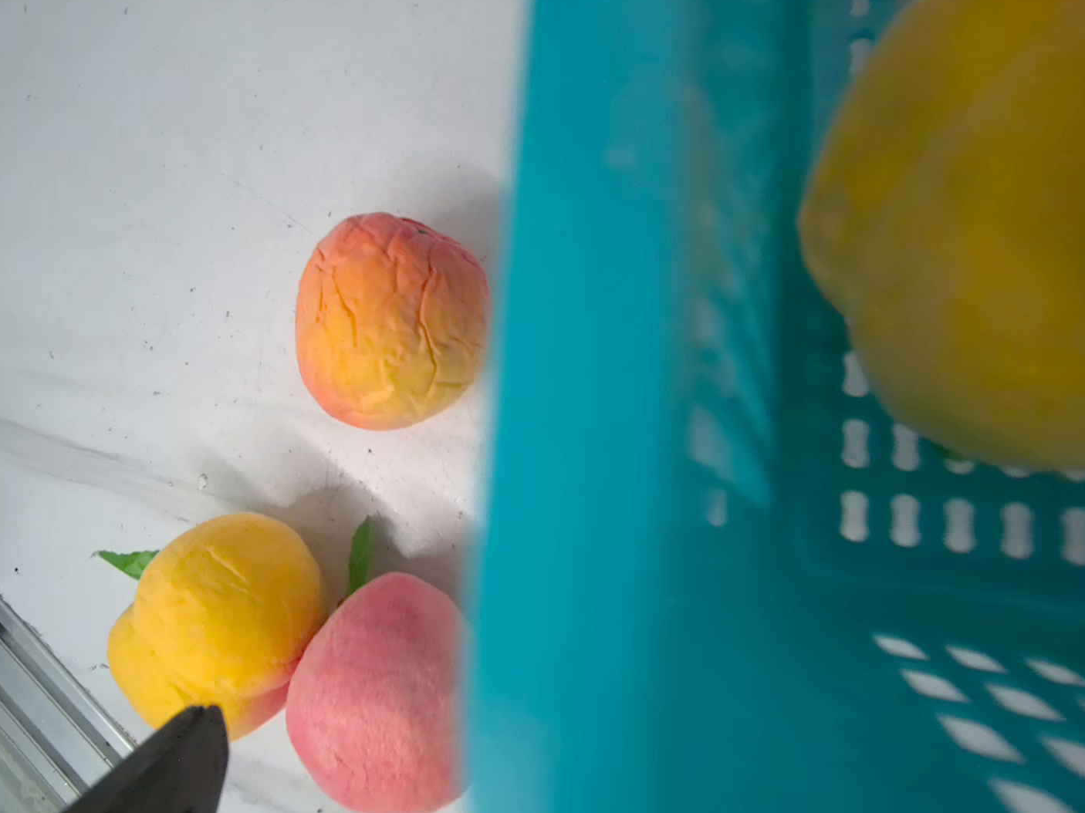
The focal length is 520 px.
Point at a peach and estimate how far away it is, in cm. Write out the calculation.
Pixel: (396, 300)
Edge pixels: (297, 310), (486, 337)
Apparent size = sqrt((486 - 297)**2 + (337 - 310)**2) = 191 px
Actual size ~ 6.2 cm
Distance = focal length * actual size / apparent size = 520 * 6.2 / 191 = 16.9 cm
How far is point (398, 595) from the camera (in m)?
0.185
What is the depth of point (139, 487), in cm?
26.6
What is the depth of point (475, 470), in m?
0.220
